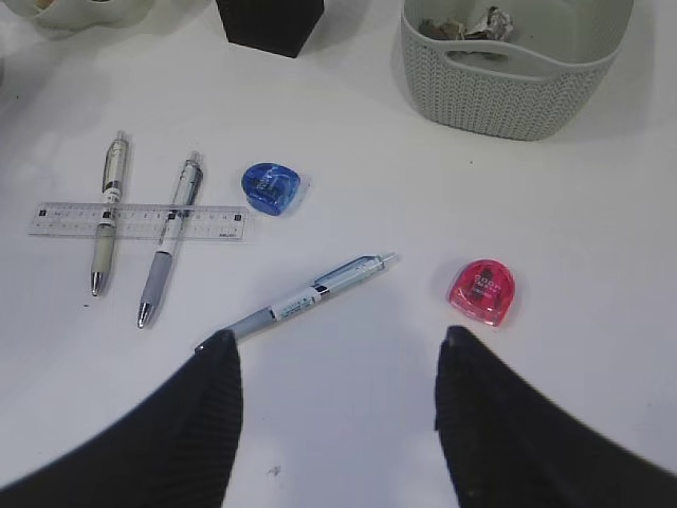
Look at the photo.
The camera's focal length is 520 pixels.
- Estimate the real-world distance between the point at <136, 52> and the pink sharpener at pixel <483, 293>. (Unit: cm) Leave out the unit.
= 38.9
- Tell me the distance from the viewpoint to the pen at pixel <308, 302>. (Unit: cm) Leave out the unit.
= 34.9
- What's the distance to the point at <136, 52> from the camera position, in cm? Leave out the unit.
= 49.6
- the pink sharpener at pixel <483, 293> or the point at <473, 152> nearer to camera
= pink sharpener at pixel <483, 293>
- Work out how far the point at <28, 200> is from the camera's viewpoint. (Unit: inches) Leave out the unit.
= 16.4
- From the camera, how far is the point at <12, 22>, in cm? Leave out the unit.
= 53.2
